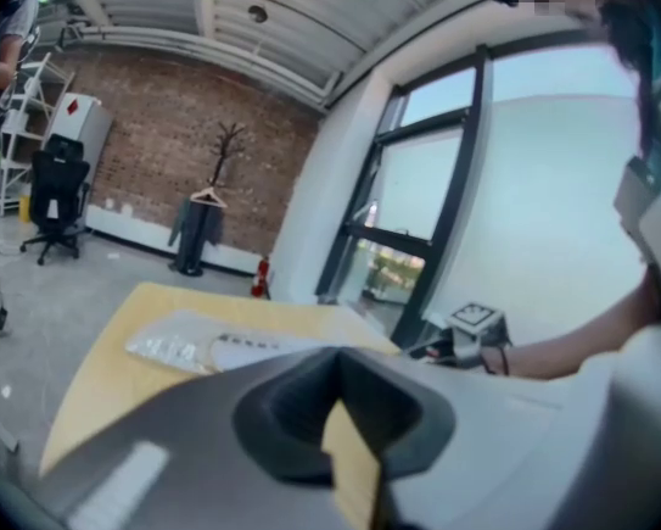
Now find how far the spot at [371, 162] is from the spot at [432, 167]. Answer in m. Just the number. 0.577
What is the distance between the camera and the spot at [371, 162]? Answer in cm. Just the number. 146.8
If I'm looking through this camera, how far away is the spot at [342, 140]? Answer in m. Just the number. 1.378
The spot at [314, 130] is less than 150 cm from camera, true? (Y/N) N
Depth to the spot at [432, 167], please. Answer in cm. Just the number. 106.9
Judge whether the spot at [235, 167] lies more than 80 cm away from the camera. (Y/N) Y
